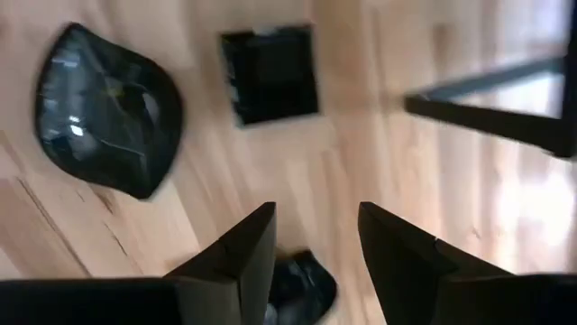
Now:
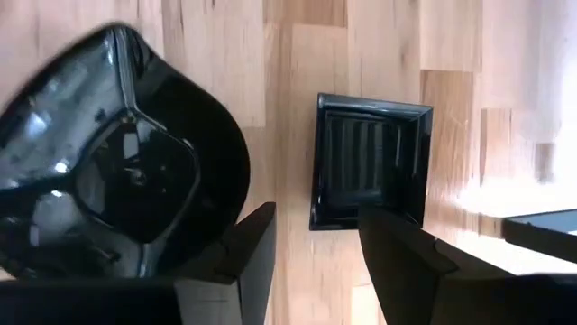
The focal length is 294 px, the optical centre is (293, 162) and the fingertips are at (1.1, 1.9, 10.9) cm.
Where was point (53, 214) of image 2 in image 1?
[84, 144]
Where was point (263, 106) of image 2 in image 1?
[188, 52]
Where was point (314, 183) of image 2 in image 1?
[232, 97]
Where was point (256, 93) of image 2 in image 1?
[179, 44]
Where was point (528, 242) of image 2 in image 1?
[432, 113]
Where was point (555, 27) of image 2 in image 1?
out of view
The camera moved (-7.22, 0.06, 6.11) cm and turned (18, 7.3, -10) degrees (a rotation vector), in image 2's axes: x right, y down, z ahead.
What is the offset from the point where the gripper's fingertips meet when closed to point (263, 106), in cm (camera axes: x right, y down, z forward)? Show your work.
In image 1: (188, 52)
Lens distortion: small
Corrected for the turn = (188, 52) rotated by (-18, -7.3, 10) degrees = (166, 127)
Shift in x = 166 - 263 = -97 px
Pixels from centre = 166 - 293 = -127 px
Depth = (focal length * move right - pixels from centre * move ahead) / shift = (294 * (-7.22) - (-127) * 6.11) / (-97) = (-2122.68 - (-775.97)) / (-97) = -1346.71 / (-97) = 13.9 cm
Right of the camera = (x - centre x) * depth / focal length = (263 - 293) * 13.9 / 294 = -1.4 cm
Down from the camera = (y - centre y) * depth / focal length = (106 - 162) * 13.9 / 294 = -2.6 cm
Offset = (right, down, depth) - fingertips = (-1.4, -2.6, 13.9) - (1.1, 1.9, 10.9) = (-2.5, -4.5, 3.0) cm
Between the fingers? no
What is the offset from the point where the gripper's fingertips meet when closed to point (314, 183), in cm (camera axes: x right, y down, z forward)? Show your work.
In image 1: (232, 97)
Lens distortion: small
Corrected for the turn = (232, 97) rotated by (-18, -7.3, 10) degrees = (198, 177)
Shift in x = 198 - 314 = -116 px
Pixels from centre = 198 - 293 = -95 px
Depth = (focal length * move right - pixels from centre * move ahead) / shift = (294 * (-7.22) - (-95) * 6.11) / (-116) = (-2122.68 - (-580.45)) / (-116) = -1542.23 / (-116) = 13.3 cm
Right of the camera = (x - centre x) * depth / focal length = (314 - 293) * 13.3 / 294 = 1.0 cm
Down from the camera = (y - centre y) * depth / focal length = (183 - 162) * 13.3 / 294 = 1.0 cm
Offset = (right, down, depth) - fingertips = (1.0, 1.0, 13.3) - (1.1, 1.9, 10.9) = (-0.1, -0.9, 2.4) cm
Between the fingers? no
